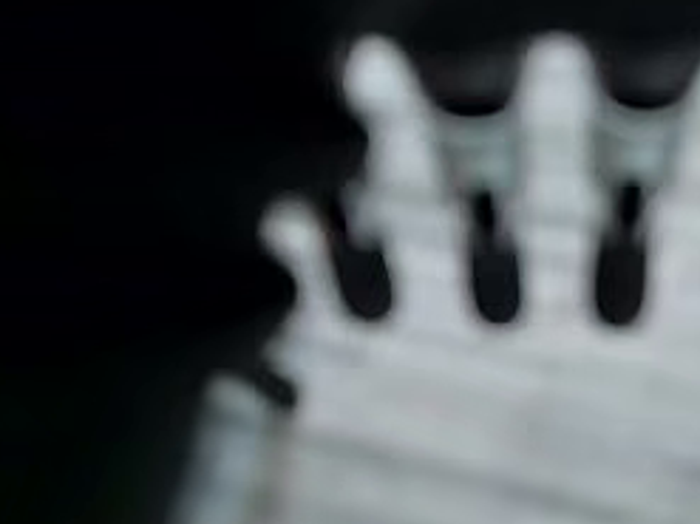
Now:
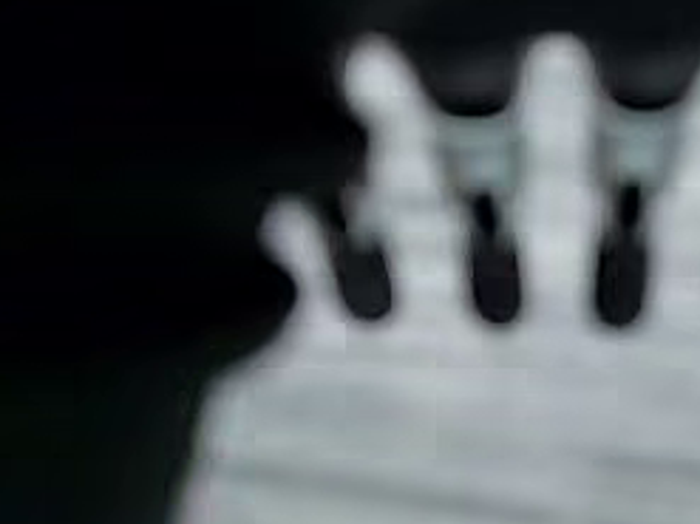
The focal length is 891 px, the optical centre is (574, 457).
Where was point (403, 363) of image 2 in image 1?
[501, 363]
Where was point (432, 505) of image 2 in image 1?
[517, 497]
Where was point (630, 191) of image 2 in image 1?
on the gripper
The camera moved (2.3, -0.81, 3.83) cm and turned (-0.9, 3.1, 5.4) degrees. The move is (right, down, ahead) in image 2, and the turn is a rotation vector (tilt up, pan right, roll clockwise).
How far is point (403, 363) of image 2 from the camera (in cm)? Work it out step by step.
In image 1: (501, 363)
Lens distortion: small
Without the rotation = (501, 363) rotated by (0.9, -3.1, -5.4) degrees = (443, 358)
Shift in x = 443 - 403 = 40 px
Pixels from centre = 443 - 574 = -131 px
Depth = (focal length * move right - pixels from centre * move ahead) / shift = (891 * 2.3 - (-131) * 3.83) / 40 = (2049.3 - (-501.73)) / 40 = 2551.03 / 40 = 63.8 cm
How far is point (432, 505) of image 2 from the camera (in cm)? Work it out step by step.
In image 1: (517, 497)
Lens distortion: small
Without the rotation = (517, 497) rotated by (0.9, -3.1, -5.4) degrees = (472, 491)
Shift in x = 472 - 432 = 40 px
Pixels from centre = 472 - 574 = -102 px
Depth = (focal length * move right - pixels from centre * move ahead) / shift = (891 * 2.3 - (-102) * 3.83) / 40 = (2049.3 - (-390.66)) / 40 = 2439.96 / 40 = 61.0 cm
